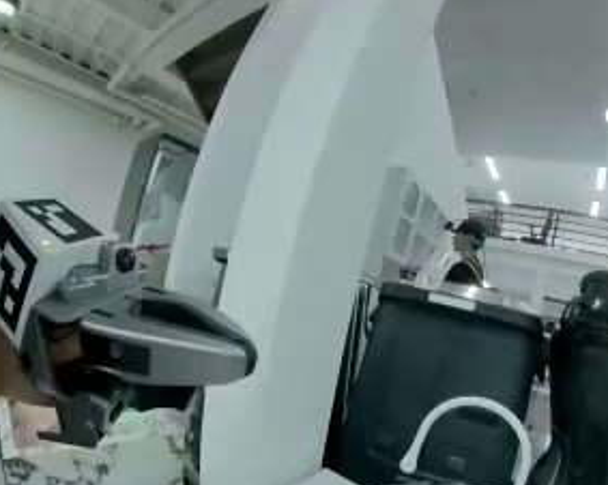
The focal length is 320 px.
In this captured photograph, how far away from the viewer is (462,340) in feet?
2.545

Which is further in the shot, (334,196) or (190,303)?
(334,196)

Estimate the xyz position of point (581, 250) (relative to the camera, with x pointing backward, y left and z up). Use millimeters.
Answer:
(-4316, -4686, 109)

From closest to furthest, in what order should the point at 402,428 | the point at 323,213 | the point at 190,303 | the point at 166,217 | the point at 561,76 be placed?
the point at 190,303
the point at 323,213
the point at 402,428
the point at 166,217
the point at 561,76

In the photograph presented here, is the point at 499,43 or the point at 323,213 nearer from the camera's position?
the point at 323,213

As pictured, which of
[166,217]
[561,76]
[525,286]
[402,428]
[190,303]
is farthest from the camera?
[525,286]

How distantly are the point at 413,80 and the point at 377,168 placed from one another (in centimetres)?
30.5

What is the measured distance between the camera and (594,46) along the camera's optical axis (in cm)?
284.2

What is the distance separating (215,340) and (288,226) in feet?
1.597

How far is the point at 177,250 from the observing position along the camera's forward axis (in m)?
1.495

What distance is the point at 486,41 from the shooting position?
3722 mm

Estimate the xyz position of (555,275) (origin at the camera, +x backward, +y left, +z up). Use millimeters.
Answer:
(-4392, -4168, -395)

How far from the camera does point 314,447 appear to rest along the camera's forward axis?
2.425ft

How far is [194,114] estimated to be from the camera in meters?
3.392

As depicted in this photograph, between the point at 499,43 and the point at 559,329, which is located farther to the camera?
the point at 499,43

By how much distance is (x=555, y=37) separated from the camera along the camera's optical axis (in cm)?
309.9

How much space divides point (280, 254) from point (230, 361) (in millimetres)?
485

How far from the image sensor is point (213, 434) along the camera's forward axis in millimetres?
722

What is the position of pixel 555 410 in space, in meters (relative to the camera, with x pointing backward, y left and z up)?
(-0.683, -0.729, -0.498)

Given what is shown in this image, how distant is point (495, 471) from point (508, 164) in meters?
5.875

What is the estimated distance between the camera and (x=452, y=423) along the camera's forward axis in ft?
2.384

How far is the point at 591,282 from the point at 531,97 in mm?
4749

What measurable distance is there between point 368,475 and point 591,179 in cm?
623.0
